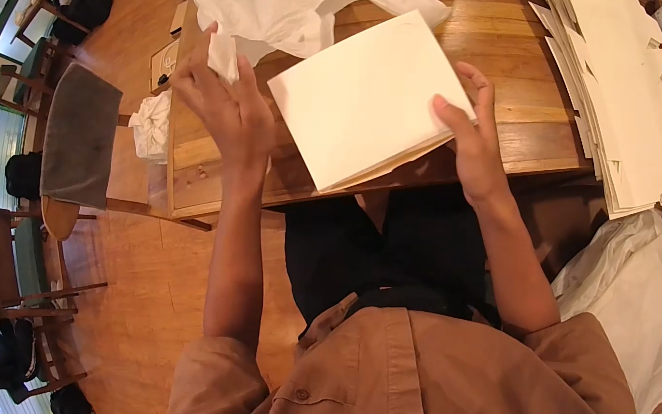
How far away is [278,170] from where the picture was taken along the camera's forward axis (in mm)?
371

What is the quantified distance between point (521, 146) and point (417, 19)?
205 millimetres

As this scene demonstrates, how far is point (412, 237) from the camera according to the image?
57.4 centimetres

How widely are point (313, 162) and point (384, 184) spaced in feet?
0.35

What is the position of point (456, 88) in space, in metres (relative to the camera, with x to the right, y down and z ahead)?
(0.110, -0.107, 0.235)

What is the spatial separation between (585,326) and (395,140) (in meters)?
0.32

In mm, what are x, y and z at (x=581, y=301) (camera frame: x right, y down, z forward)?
(421, 160, 352)

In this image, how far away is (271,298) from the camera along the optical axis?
115.4 centimetres

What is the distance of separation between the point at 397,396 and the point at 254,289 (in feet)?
0.68

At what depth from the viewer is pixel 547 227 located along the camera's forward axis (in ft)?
1.79

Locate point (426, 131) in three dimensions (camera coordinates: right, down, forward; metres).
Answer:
(0.083, -0.067, 0.247)

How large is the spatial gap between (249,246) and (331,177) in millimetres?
124

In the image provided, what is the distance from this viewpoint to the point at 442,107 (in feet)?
0.77

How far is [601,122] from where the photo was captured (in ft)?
0.83

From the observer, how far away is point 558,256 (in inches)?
20.38

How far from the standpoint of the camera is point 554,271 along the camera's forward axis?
1.684ft

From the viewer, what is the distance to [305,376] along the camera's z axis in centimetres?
26.3

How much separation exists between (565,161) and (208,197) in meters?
0.48
